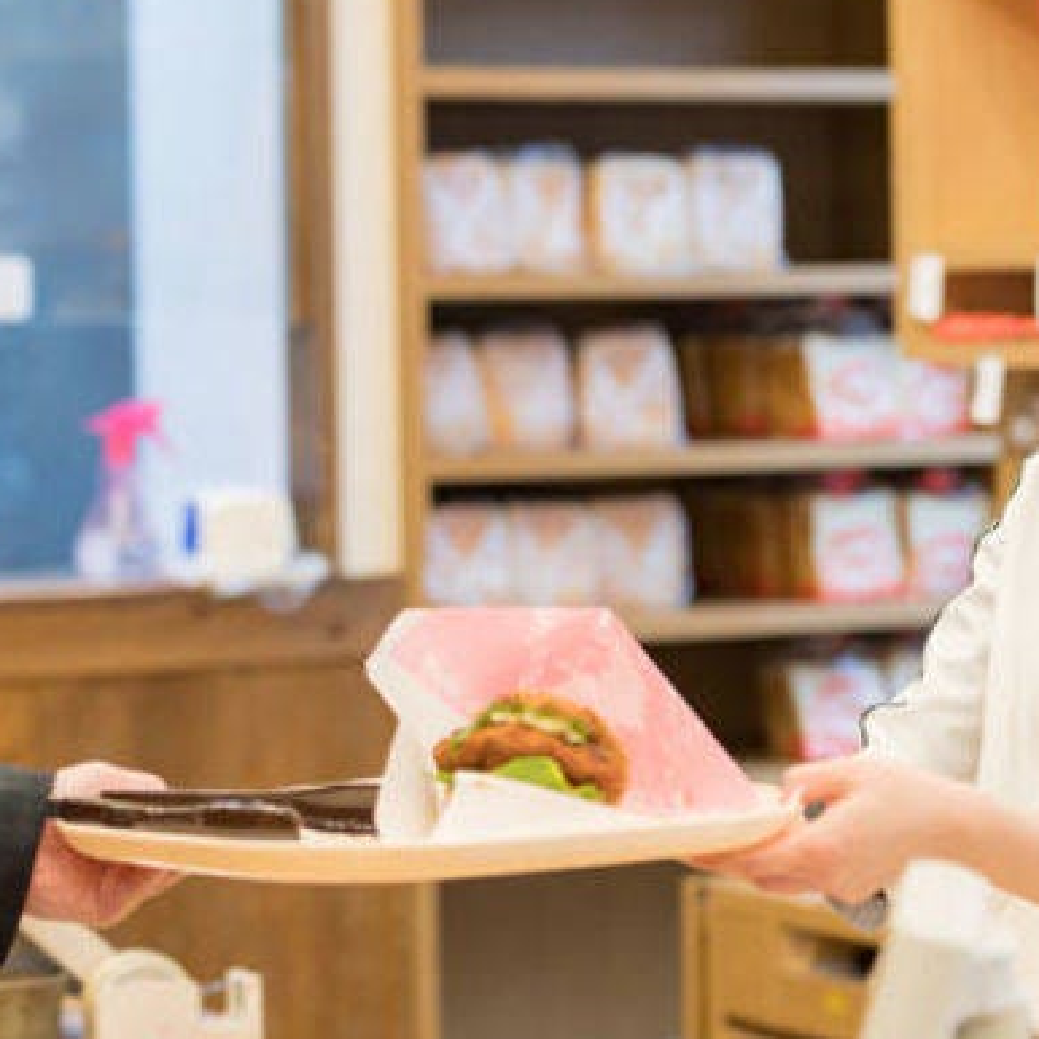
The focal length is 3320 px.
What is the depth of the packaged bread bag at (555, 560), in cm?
540.2
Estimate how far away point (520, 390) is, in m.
5.379
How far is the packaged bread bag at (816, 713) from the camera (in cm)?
561.7
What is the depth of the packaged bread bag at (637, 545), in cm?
548.8
